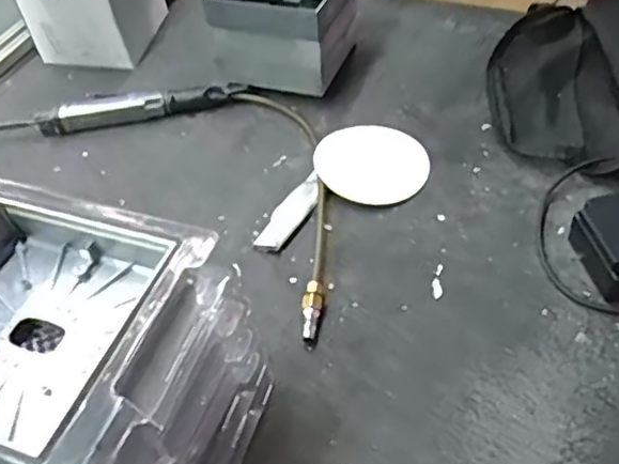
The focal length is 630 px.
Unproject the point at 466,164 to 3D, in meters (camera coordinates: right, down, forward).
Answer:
(0.166, -0.072, 0.658)

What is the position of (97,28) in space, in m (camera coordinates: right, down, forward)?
(-0.258, -0.249, 0.779)

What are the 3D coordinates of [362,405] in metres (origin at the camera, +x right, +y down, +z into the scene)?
(0.043, 0.138, 0.498)

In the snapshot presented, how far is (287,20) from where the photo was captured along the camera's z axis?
0.68 meters

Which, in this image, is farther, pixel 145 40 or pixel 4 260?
pixel 145 40

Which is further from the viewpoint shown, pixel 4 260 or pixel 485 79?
pixel 485 79

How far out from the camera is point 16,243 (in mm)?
425

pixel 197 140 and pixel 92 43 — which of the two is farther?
pixel 92 43

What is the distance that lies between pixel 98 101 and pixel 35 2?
5.41 inches

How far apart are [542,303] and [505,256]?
0.197ft

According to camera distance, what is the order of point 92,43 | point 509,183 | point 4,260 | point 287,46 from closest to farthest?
point 4,260 < point 509,183 < point 287,46 < point 92,43

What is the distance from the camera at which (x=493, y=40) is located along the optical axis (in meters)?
0.82

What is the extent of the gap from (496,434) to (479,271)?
0.515ft

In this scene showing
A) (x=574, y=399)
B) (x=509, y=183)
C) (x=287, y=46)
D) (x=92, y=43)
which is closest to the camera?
(x=574, y=399)

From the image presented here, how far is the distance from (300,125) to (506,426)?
40.3 centimetres

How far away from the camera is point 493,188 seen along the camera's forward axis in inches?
25.12

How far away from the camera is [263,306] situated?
571 millimetres

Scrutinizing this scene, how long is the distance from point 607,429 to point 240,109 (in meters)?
0.52

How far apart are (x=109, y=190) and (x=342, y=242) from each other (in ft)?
0.90

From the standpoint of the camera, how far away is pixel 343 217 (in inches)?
24.46

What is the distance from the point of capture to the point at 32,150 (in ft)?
2.43

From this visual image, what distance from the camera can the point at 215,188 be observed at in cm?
67.6

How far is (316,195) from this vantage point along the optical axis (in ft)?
2.08
